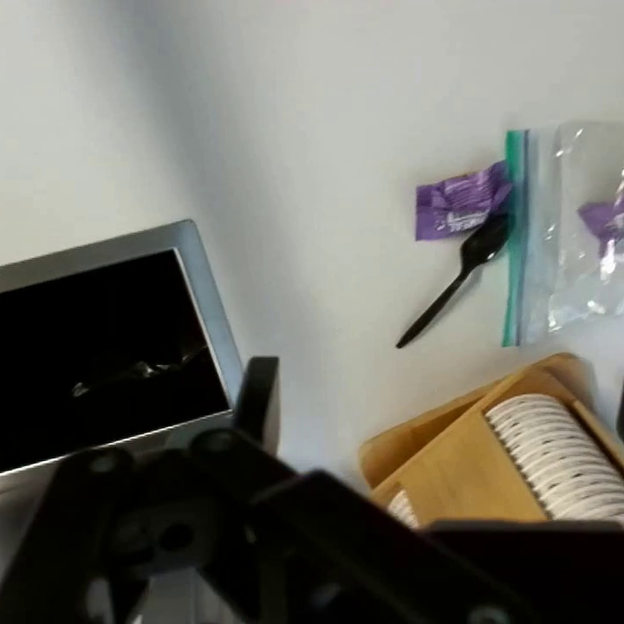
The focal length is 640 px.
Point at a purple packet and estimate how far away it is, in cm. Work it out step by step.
Pixel: (457, 200)
Edges: (416, 217), (509, 188)
Span in pixels = sqrt((509 - 416)**2 + (217 - 188)**2) = 97 px
Physical span ~ 6.9 cm
Depth = focal length * physical span / span in pixels = 640 * 6.9 / 97 = 45.5 cm
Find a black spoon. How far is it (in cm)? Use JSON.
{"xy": [484, 243], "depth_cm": 46.9}
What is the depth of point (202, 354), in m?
0.49
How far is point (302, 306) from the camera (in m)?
0.48
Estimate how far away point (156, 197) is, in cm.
41.5
